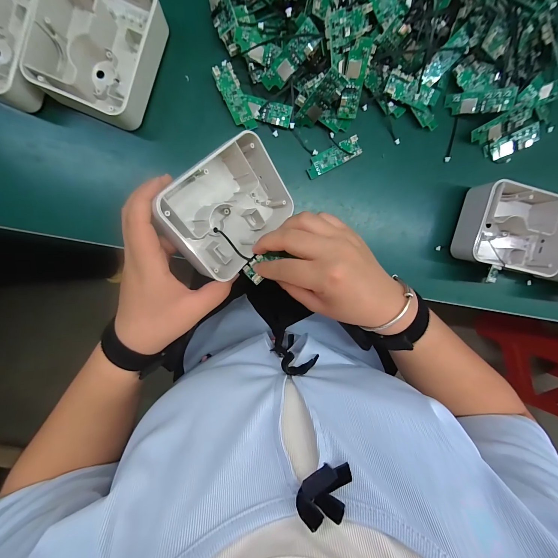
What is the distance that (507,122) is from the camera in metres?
0.312

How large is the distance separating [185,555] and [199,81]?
409 mm

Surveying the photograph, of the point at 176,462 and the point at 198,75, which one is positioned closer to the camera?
the point at 176,462

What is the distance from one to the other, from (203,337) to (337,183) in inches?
11.46

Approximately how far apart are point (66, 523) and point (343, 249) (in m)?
0.263

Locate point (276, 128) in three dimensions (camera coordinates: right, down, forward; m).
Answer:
(-0.003, -0.181, 0.309)

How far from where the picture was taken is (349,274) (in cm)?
21.6

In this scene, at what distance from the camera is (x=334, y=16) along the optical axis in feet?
0.805

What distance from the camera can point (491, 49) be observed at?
0.279 m

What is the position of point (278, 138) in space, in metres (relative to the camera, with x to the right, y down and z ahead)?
(0.000, -0.171, 0.311)

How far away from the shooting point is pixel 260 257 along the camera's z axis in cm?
27.2

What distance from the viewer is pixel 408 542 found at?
148mm

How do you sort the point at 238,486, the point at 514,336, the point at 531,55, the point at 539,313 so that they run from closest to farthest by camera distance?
the point at 238,486, the point at 531,55, the point at 539,313, the point at 514,336

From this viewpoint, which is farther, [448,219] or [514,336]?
[514,336]

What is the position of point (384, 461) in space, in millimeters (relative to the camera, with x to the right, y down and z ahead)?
(75, 130, 184)

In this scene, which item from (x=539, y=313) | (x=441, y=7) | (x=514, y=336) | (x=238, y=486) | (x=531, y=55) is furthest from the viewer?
(x=514, y=336)

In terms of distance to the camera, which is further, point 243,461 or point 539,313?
point 539,313

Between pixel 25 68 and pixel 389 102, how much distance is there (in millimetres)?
378

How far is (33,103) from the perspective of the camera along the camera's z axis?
0.270 m

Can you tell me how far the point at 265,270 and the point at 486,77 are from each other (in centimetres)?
35.5

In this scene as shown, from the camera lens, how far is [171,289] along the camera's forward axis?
0.232 meters

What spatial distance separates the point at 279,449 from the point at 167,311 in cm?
14.6

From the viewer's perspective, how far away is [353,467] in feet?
0.588
